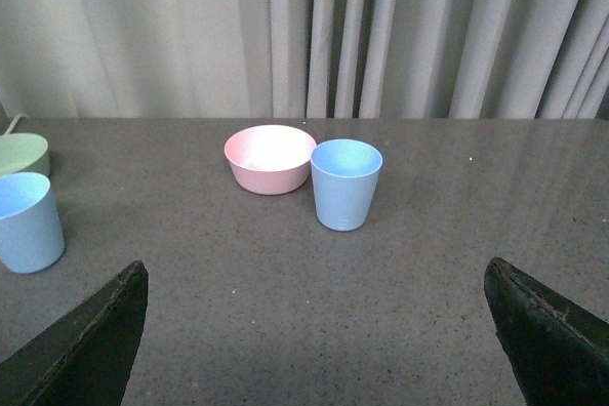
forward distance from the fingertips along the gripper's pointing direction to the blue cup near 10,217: 224 millimetres
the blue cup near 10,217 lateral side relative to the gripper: Left
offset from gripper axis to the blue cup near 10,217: 255 millimetres left, 145 millimetres down
